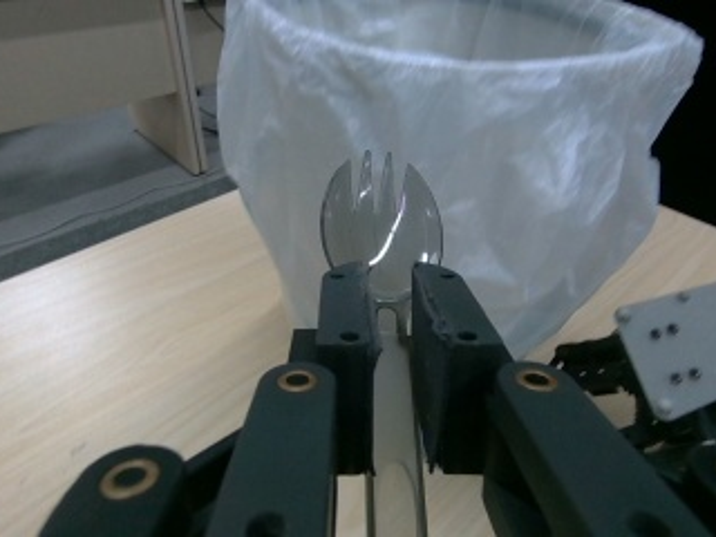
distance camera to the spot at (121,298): 0.41 metres.
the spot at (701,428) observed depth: 0.23 metres.
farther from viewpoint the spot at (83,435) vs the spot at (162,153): The spot at (162,153).
